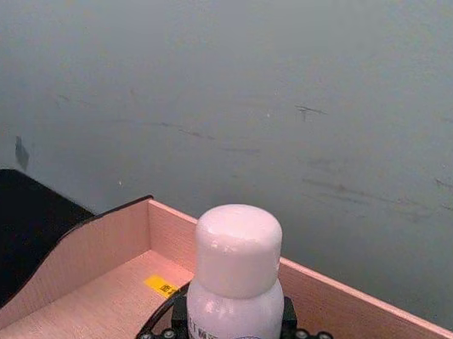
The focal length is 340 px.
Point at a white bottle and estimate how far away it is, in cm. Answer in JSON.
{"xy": [234, 295], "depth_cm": 12.4}
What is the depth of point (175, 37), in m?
0.333
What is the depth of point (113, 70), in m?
0.412
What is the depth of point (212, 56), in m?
0.313
